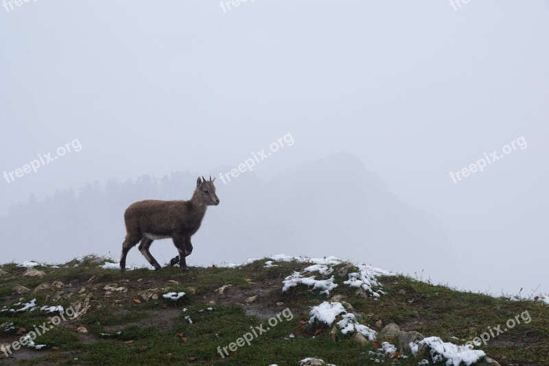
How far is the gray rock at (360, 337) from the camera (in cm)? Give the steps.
Endpoints: (354, 333), (368, 343)
Physical span ≈ 30.7 cm
Span in the image = √((368 - 354)² + (343 - 333)²) = 17 px
Focal length ≈ 480 px
Depth = focal length × physical span / span in the image = 480 × 30.7 / 17 = 866.8 cm
